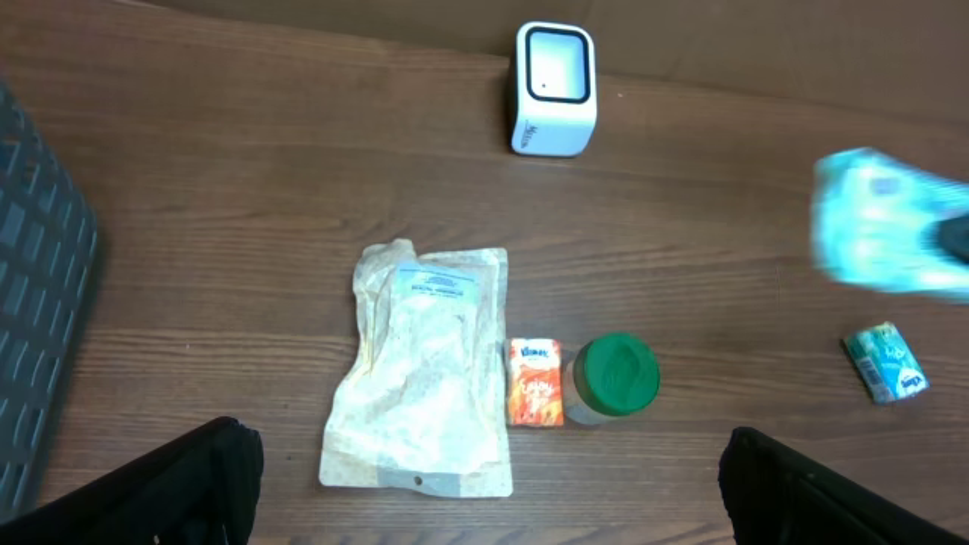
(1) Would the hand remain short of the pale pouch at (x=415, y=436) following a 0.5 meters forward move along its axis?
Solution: No
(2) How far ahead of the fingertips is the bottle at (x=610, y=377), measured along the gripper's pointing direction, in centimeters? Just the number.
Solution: 24.5
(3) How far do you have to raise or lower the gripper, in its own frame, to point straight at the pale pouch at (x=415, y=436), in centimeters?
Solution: down 22.5
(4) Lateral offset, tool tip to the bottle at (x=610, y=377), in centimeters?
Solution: right 9.9
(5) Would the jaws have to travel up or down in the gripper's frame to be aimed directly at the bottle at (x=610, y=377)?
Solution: down
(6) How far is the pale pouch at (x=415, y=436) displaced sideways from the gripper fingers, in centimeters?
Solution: left 5.8
